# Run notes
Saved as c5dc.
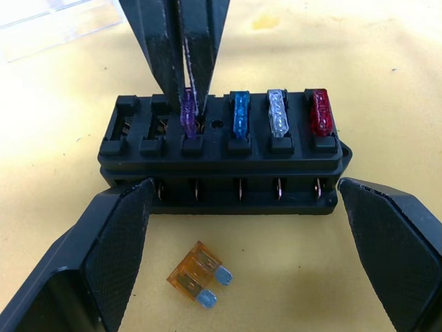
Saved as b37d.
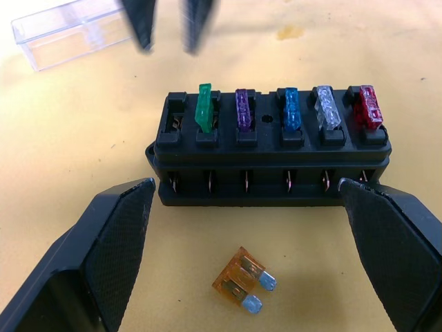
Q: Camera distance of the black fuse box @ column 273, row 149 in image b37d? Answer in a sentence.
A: The black fuse box @ column 273, row 149 in image b37d appears at a camera distance of 4.2 in.
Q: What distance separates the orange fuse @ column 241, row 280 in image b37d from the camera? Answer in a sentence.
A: By my estimate, the orange fuse @ column 241, row 280 in image b37d is 4.0 in from the camera.
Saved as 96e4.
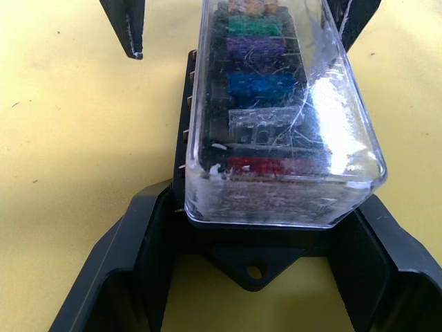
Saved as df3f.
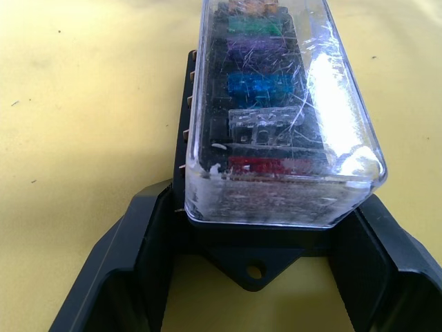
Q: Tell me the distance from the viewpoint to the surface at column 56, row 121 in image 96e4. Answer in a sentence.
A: The z-distance from the camera to the surface at column 56, row 121 in image 96e4 is 4.6 in.
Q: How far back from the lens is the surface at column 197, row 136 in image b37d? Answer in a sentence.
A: Looking through the camera, the surface at column 197, row 136 in image b37d is about 4.2 in away.
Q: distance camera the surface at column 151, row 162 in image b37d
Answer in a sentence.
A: From the lens, the surface at column 151, row 162 in image b37d is about 5.1 in away.
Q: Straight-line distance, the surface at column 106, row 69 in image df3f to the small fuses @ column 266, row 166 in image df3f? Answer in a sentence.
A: From the surface at column 106, row 69 in image df3f to the small fuses @ column 266, row 166 in image df3f it is 4.4 in.
